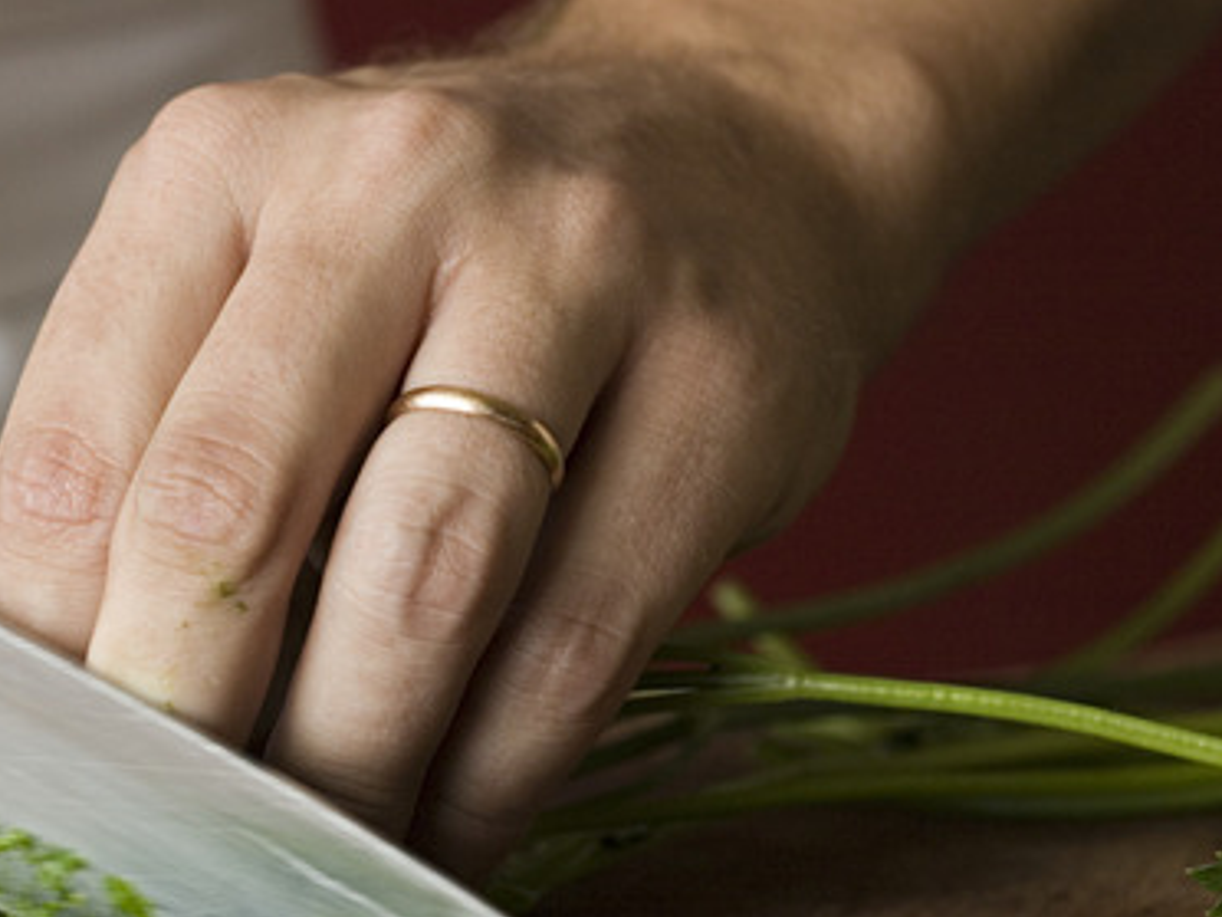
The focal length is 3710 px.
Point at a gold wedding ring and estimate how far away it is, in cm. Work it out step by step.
Position in the image: (491, 412)
Edge pixels: (405, 392), (566, 458)
Span in the image = sqrt((566 - 405)^2 + (458 - 392)^2) = 174 px
Actual span ≈ 2.1 cm
Depth = focal length * actual span / span in the image = 3710 * 2.1 / 174 = 44.8 cm
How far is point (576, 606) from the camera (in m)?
0.463
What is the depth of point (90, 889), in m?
0.468
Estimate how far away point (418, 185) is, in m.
0.455
